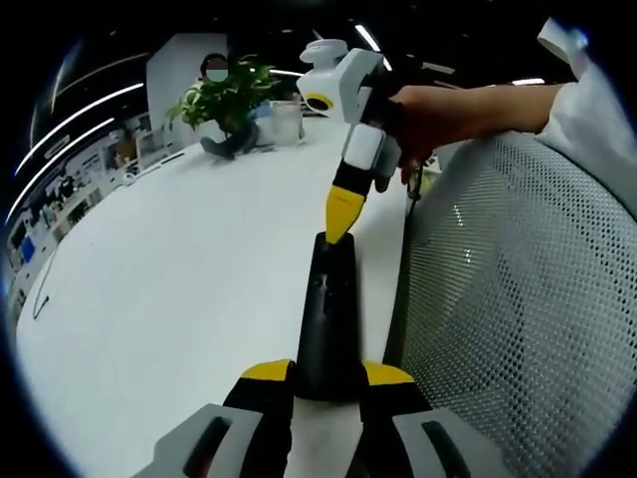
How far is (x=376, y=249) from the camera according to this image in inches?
7.80

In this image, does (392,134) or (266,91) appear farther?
(266,91)

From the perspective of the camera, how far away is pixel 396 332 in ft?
0.49

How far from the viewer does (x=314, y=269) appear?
0.531 feet

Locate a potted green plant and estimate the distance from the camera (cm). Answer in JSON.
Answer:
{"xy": [227, 100], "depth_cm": 43.2}

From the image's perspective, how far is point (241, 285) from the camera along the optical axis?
0.17 meters

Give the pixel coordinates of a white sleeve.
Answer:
(596,120)

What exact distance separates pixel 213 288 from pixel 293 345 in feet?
0.31

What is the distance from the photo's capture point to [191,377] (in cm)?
10.7

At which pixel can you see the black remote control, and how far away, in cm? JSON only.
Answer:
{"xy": [326, 319], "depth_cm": 12.8}

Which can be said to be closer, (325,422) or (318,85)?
(325,422)

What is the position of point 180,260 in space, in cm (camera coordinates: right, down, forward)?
(-16.9, 0.5, 19.6)

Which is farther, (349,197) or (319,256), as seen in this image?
(319,256)

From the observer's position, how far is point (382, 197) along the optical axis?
27.7 centimetres

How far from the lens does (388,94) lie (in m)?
0.11

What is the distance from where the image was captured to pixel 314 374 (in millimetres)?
102

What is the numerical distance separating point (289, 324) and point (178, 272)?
14.1 cm

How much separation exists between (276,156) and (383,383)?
50.6 centimetres

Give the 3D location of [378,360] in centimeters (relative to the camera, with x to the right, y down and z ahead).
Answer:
(3.1, 6.6, 11.8)

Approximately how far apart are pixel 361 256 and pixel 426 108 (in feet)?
0.48

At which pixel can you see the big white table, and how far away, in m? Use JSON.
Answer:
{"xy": [169, 290], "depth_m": 0.164}
